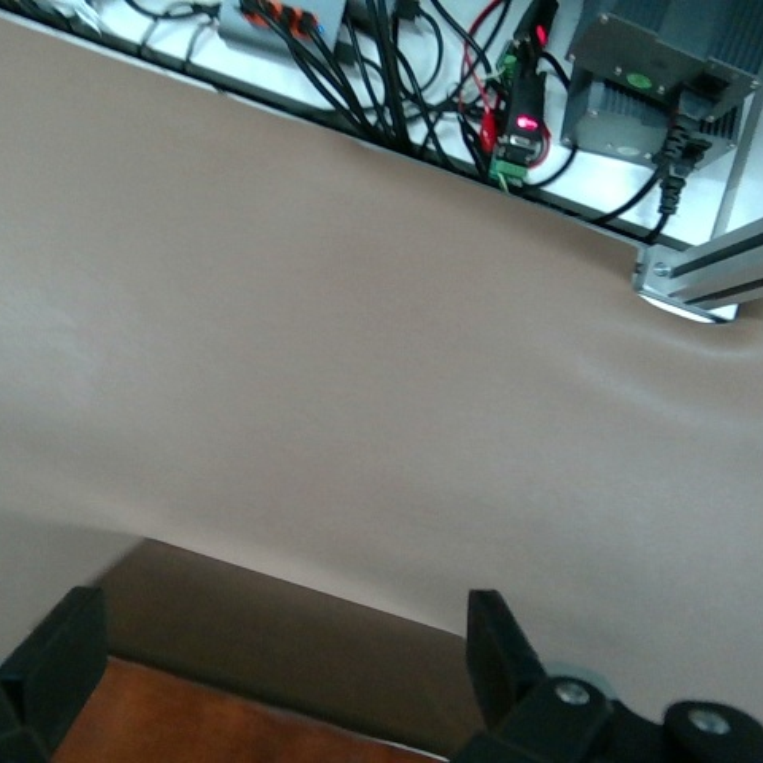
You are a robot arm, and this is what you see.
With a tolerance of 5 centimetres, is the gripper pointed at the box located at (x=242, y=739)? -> No.
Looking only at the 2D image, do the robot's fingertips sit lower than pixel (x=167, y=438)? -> Yes.
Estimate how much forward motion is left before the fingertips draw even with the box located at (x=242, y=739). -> The forward distance from the fingertips along the gripper's pointing direction to the box located at (x=242, y=739) is 9.0 centimetres.
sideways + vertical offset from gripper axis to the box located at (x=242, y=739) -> In the end effector's frame, pointing the fingers straight at the box located at (x=242, y=739) calls for a shift of 2.5 centimetres left and 9.7 centimetres down.
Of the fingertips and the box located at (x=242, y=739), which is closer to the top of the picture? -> The fingertips are closer to the top edge than the box located at (x=242, y=739).
